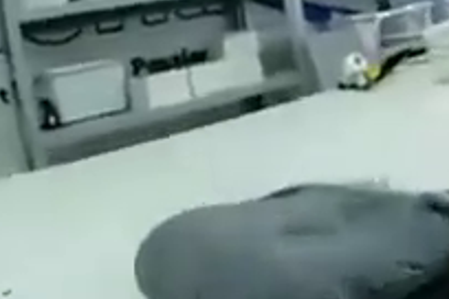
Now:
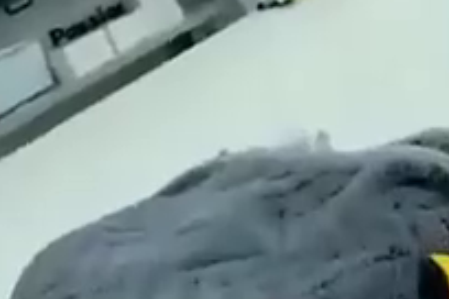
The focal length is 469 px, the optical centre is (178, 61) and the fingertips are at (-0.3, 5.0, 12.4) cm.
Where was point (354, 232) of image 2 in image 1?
[392, 229]
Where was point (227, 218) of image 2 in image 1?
[317, 212]
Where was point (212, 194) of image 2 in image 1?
[307, 199]
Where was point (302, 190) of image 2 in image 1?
[367, 204]
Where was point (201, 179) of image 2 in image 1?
[297, 192]
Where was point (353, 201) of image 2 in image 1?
[395, 213]
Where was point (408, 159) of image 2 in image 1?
[434, 195]
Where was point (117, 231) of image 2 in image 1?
[238, 211]
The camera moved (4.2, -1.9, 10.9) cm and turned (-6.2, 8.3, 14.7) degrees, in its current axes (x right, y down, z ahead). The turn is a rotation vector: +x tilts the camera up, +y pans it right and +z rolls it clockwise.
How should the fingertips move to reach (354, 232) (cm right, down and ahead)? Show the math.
In image 1: (392, 229)
Lens distortion: noticeable, but triangulation still works here
Corrected for the turn = (392, 229) rotated by (6.2, -8.3, -14.7) degrees = (337, 120)
Disparity in y = 120 − 232 = -112 px
Pixels from centre = 120 − 61 = 59 px
Depth = (focal length × move down − pixels from centre × move ahead) ÷ disparity = (469 × (-1.9) − 59 × 10.9) ÷ (-112) = (-891.1 − 643.1) ÷ (-112) = -1534.2 ÷ (-112) = 13.7 cm
Right of the camera ≈ 5.7 cm
Down from the camera ≈ 5.6 cm
From the fingertips = (right, down, depth) − fingertips = (5.7, 5.6, 13.7) − (-0.3, 5.0, 12.4) = (6.0, 0.6, 1.3) cm
Would closing now pinch that exact spot? no
